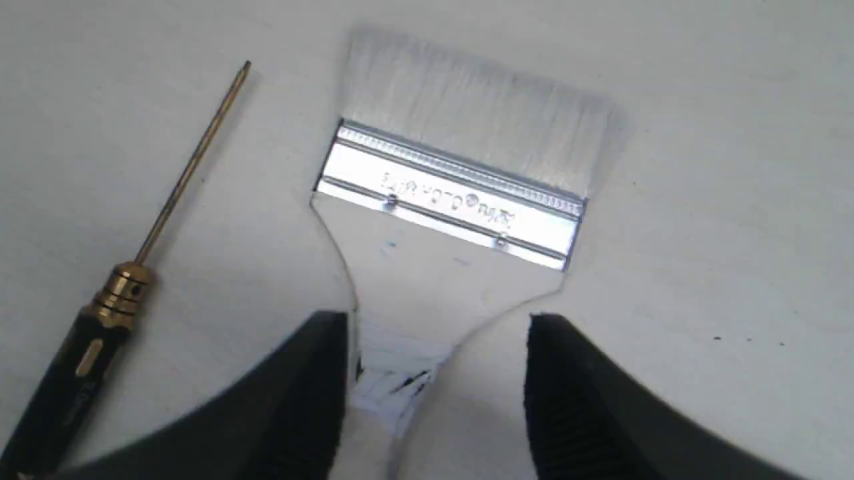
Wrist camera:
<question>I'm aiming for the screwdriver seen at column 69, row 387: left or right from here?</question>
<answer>Left.</answer>
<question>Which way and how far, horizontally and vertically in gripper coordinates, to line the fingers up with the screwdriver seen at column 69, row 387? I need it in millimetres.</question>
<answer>119 millimetres left / 51 millimetres down.</answer>
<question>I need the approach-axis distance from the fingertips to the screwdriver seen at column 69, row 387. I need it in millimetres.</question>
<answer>58 millimetres.</answer>
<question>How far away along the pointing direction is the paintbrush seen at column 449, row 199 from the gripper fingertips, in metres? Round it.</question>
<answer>0.11 metres.</answer>
